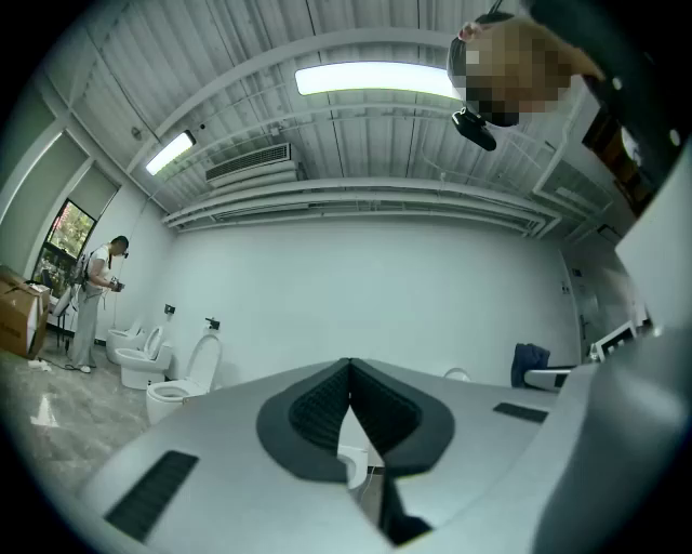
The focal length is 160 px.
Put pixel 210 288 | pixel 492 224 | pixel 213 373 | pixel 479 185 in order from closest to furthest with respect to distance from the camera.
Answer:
pixel 213 373 < pixel 479 185 < pixel 492 224 < pixel 210 288

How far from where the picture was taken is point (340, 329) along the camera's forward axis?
1382 millimetres

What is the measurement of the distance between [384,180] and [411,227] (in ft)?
2.031

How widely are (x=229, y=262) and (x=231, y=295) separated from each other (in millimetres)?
503

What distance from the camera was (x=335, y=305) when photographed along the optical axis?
147.3cm

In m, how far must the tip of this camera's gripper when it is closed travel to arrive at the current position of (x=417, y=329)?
1.377

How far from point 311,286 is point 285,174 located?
118.8 cm

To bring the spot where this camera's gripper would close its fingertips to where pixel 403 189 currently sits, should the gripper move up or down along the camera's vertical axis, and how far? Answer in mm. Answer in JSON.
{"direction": "up", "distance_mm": 930}

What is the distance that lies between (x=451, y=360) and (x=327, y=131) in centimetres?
234.2

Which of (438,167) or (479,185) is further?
(479,185)

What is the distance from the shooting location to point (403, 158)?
1389mm

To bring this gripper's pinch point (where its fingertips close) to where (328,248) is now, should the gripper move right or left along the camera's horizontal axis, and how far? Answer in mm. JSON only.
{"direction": "left", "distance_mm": 210}

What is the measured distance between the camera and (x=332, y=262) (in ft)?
5.428

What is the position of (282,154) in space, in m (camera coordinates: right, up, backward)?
(-0.607, 1.177, -1.269)

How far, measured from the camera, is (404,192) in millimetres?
1439

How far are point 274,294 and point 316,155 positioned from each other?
5.104 ft

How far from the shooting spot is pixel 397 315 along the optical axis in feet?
4.472

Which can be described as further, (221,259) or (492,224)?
(221,259)

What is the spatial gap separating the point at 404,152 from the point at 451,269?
125.4 centimetres

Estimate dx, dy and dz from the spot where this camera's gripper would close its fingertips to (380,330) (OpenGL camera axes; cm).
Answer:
(27.2, -38.9, -122.5)

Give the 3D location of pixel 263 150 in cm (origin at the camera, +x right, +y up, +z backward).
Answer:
(-83.2, 127.0, -127.7)

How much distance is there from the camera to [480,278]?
1370 mm

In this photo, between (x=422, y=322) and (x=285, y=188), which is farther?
(x=285, y=188)

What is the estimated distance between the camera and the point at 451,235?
5.240ft

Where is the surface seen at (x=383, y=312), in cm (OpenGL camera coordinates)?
(31.7, -29.5, -139.3)

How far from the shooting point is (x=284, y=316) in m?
1.493

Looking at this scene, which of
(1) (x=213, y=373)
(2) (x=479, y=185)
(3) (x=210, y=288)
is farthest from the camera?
(3) (x=210, y=288)
